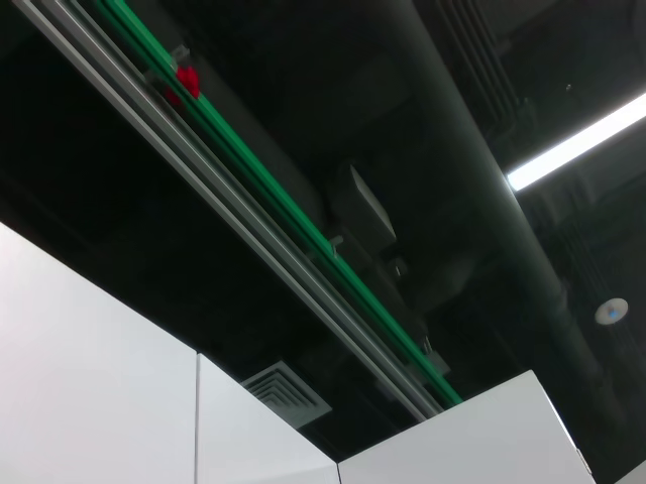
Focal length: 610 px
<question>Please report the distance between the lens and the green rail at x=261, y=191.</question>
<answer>Roughly 7.7 ft</answer>
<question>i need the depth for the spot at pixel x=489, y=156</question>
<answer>Roughly 8.7 ft</answer>
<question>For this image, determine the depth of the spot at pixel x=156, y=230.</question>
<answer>Roughly 7.7 ft</answer>
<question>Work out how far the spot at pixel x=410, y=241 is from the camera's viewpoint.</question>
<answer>Roughly 9.4 ft</answer>
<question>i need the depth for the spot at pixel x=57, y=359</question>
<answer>Roughly 2.1 ft</answer>
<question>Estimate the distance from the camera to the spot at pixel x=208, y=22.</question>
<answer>Roughly 7.1 ft</answer>
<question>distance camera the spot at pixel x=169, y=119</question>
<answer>Roughly 6.9 ft</answer>
